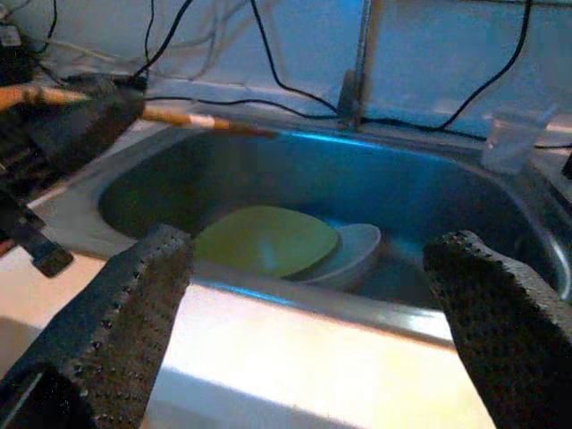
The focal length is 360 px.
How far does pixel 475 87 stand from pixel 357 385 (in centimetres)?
50.0

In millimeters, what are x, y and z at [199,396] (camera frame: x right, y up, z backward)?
(-47, -101, -194)

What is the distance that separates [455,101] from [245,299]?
0.48m

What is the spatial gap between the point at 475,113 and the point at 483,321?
1.841ft

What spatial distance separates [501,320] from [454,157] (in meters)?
0.48

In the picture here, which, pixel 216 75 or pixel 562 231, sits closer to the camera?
pixel 562 231

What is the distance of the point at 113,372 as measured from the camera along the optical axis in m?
0.06

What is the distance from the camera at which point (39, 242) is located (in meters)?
0.18

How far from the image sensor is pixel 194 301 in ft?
0.78

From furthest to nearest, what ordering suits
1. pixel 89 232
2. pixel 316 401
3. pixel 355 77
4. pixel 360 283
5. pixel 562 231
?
pixel 355 77 > pixel 360 283 > pixel 562 231 > pixel 89 232 > pixel 316 401

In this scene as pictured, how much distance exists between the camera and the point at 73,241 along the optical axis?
0.28 metres

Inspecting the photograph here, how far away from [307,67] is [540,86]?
33.9 cm

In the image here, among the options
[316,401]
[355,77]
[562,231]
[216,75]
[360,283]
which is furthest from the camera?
[216,75]

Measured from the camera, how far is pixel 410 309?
0.24 meters

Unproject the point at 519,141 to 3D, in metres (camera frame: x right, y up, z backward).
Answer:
(0.294, 0.087, -0.450)

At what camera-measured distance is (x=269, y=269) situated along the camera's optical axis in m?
0.48

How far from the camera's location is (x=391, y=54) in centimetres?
53.9

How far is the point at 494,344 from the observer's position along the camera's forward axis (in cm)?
7.4

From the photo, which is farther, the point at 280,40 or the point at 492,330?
the point at 280,40

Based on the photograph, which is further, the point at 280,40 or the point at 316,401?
the point at 280,40

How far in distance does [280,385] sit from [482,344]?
13.6 centimetres

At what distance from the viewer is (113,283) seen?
0.222 ft

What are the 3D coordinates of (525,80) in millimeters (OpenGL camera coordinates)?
(339, 184, -507)
